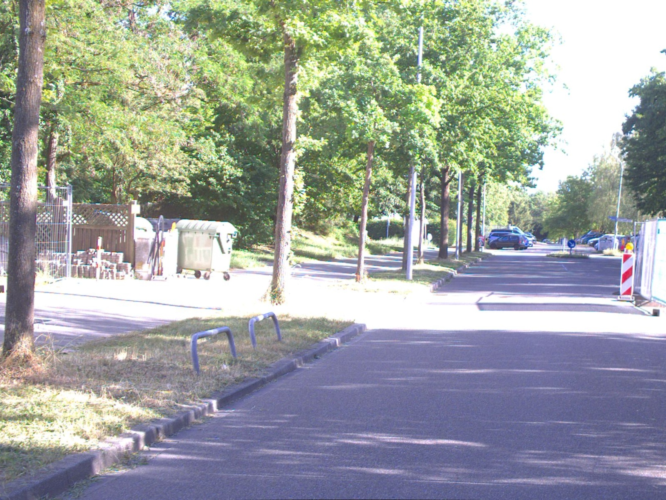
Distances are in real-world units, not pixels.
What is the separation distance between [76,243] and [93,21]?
6205 mm

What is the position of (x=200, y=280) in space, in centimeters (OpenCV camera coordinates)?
(-307, 71, 3307)

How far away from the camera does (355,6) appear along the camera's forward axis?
27798mm

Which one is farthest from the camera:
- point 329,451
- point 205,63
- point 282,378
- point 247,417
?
point 205,63

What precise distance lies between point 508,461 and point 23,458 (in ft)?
10.7

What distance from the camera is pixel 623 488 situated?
8.78 meters

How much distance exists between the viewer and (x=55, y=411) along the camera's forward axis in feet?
34.6

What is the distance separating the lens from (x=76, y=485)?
840 cm

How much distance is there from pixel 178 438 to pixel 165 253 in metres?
22.8

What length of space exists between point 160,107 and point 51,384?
103ft

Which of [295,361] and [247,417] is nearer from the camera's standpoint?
[247,417]

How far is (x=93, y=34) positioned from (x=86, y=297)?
11.8m

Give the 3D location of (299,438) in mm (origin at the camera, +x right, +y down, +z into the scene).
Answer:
(-249, 1404, 10713)

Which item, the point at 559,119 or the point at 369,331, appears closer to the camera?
the point at 369,331

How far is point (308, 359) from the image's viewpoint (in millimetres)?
16495

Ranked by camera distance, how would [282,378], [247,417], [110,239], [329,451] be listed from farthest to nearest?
1. [110,239]
2. [282,378]
3. [247,417]
4. [329,451]

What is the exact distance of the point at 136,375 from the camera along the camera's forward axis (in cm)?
1353

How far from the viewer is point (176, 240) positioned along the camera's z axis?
114 ft

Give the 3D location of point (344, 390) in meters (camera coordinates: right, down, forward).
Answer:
(0.11, 1.37, 14.02)

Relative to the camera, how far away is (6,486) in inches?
312

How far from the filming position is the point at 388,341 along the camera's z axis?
20.5 m

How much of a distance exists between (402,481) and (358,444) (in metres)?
1.60

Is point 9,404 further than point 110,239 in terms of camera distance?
No
